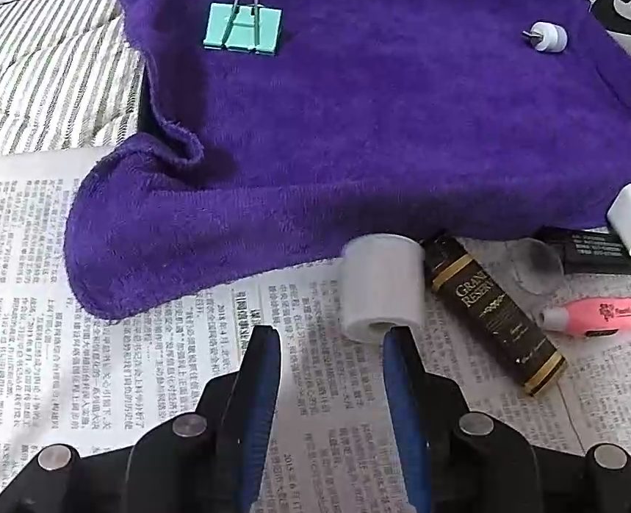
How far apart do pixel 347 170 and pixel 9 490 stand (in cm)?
17.8

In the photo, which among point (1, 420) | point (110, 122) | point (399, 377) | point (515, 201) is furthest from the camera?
point (110, 122)

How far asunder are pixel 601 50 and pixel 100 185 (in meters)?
0.35

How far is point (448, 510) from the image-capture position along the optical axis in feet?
0.21

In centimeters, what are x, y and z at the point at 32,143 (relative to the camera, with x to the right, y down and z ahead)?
(-14.7, -5.5, 19.5)

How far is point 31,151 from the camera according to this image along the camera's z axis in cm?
19.3

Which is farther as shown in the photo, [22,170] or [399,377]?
[22,170]

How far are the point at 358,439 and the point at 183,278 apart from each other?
83mm

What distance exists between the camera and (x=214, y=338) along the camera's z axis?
0.522 ft

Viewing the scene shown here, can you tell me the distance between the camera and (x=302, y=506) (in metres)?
0.13

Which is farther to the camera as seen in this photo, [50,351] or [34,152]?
[34,152]

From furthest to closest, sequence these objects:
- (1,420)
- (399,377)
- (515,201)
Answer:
(515,201) → (1,420) → (399,377)

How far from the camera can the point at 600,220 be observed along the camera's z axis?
7.98 inches

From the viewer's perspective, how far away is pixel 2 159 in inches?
7.11

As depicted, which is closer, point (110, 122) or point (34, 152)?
point (34, 152)

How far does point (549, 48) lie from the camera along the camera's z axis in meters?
0.28

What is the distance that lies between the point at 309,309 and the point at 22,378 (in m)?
0.11

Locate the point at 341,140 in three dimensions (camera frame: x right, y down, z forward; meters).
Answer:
(0.012, -0.055, 0.210)

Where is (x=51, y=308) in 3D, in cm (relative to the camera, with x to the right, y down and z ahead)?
(-10.2, 2.1, 15.3)

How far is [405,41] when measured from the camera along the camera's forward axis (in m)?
0.27

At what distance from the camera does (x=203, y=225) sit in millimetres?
143

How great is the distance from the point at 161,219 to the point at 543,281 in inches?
6.40

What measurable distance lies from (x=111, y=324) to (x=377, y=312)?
0.317ft
